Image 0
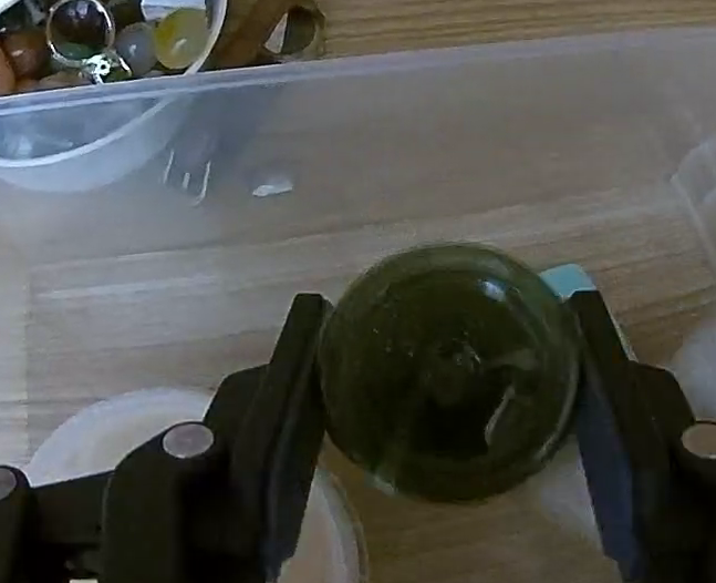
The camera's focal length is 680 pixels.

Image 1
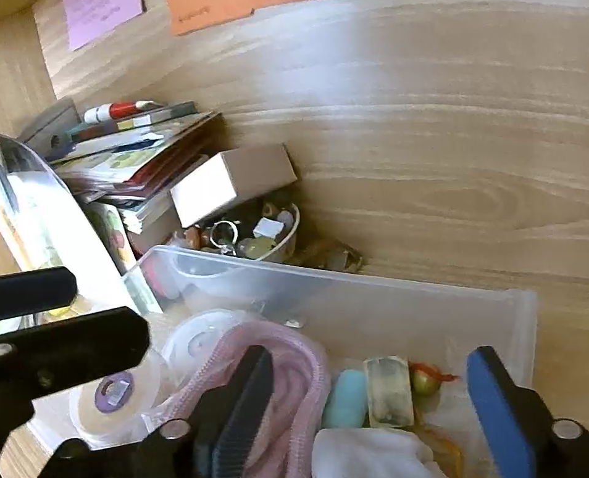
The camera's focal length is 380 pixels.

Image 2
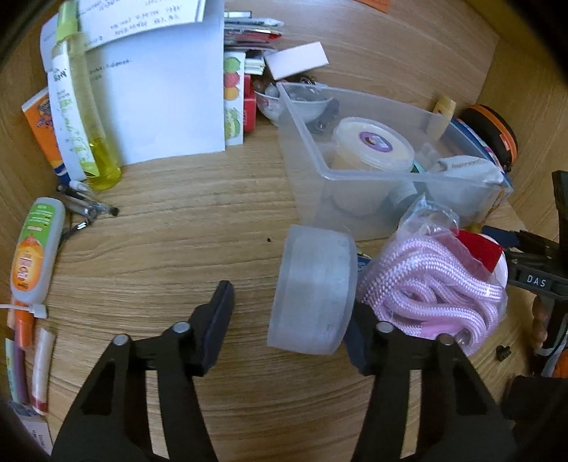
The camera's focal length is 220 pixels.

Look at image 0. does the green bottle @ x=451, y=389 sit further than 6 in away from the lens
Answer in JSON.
{"answer": false}
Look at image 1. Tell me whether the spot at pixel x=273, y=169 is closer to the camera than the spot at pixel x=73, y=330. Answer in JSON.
{"answer": false}
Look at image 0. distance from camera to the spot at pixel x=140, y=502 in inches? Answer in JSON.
{"answer_in": 3.0}
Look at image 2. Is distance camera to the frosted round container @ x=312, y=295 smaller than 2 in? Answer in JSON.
{"answer": false}
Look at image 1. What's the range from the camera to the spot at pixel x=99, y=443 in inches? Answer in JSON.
{"answer_in": 6.2}
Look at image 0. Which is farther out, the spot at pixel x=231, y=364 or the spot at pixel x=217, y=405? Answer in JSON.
{"answer": "spot at pixel x=231, y=364"}
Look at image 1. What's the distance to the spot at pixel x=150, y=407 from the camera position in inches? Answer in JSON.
{"answer_in": 6.5}
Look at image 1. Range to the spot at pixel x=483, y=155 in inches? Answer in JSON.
{"answer_in": 8.9}
